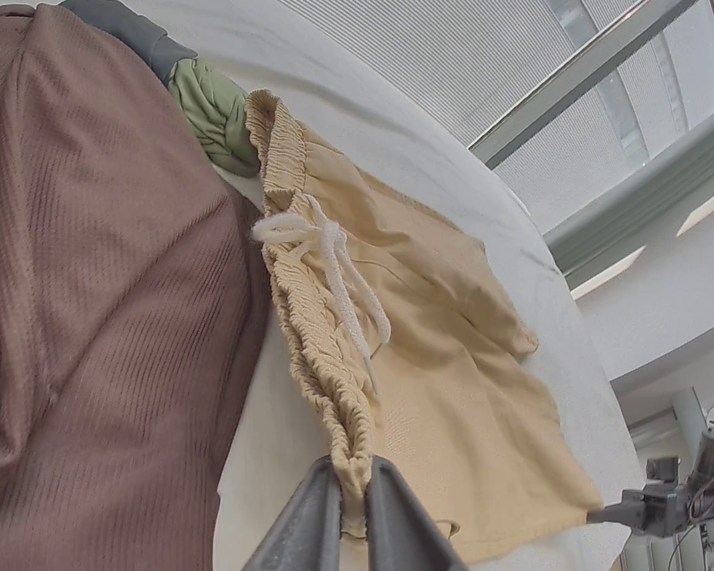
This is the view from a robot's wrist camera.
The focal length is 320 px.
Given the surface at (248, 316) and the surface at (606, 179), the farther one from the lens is the surface at (606, 179).
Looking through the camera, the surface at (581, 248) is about 173.6 cm away.
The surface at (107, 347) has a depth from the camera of 11.6 cm.
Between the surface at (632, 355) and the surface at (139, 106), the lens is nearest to the surface at (139, 106).
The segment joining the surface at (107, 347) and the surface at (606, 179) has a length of 215.6 cm.
